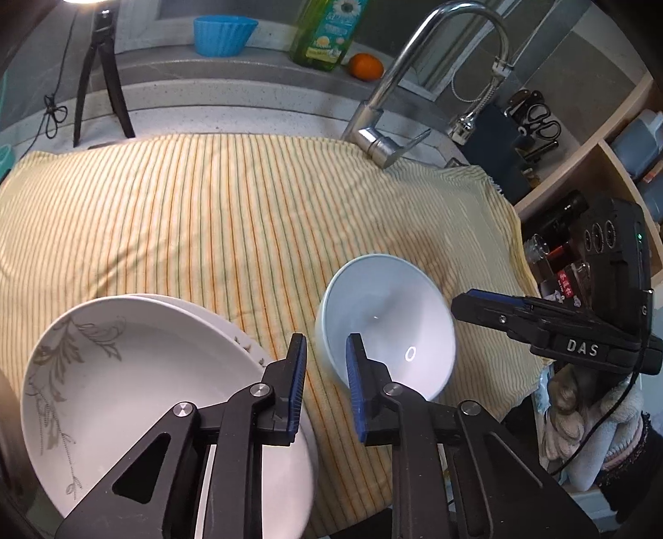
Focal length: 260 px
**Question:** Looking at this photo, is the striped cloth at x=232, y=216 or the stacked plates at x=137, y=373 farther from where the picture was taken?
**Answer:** Of the striped cloth at x=232, y=216 and the stacked plates at x=137, y=373, the more remote from the camera is the striped cloth.

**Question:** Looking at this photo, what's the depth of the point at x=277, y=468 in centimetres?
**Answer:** The scene depth at the point at x=277, y=468 is 11.5 centimetres.

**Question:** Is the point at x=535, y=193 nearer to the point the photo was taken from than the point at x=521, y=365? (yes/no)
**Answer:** no

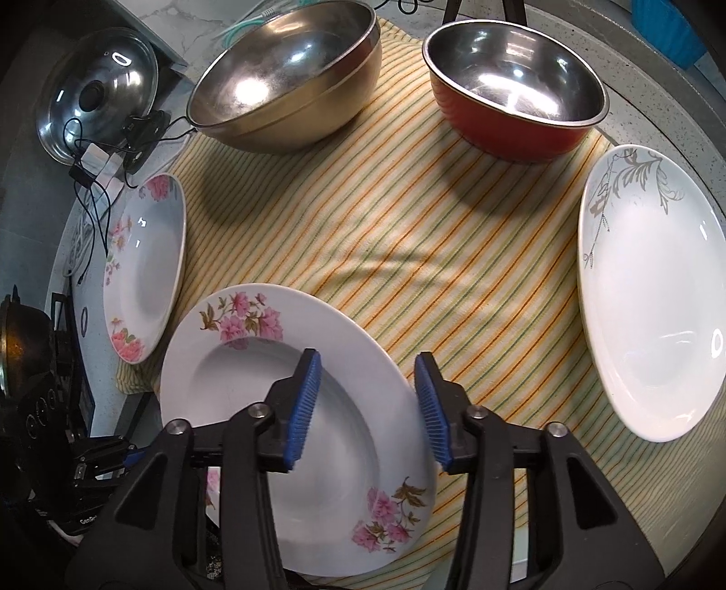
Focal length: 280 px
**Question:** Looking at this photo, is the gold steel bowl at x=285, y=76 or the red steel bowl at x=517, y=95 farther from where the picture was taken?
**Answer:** Of the gold steel bowl at x=285, y=76 and the red steel bowl at x=517, y=95, the more remote from the camera is the gold steel bowl.

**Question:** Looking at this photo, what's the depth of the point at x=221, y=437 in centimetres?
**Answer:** The scene depth at the point at x=221, y=437 is 6.5 centimetres.

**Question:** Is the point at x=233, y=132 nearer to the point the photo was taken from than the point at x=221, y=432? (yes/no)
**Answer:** no

